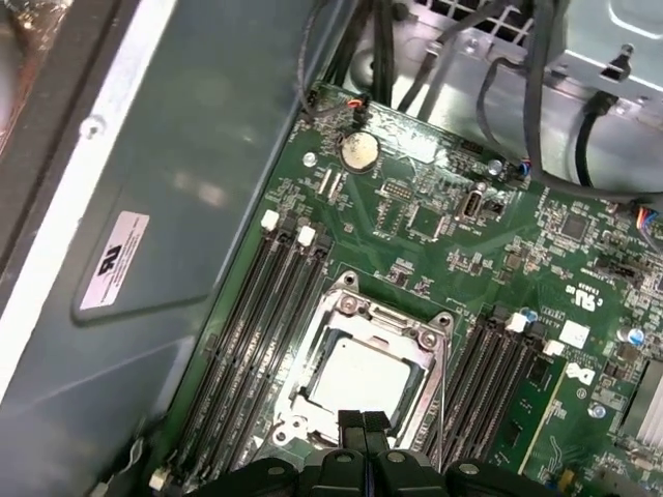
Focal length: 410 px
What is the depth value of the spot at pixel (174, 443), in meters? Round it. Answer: 0.22 m
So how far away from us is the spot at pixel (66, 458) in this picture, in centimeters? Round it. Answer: 15 cm
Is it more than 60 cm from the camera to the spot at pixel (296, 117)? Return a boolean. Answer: False
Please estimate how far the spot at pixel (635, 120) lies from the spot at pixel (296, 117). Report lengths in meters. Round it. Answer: 0.19 m
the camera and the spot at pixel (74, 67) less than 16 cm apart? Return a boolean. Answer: True
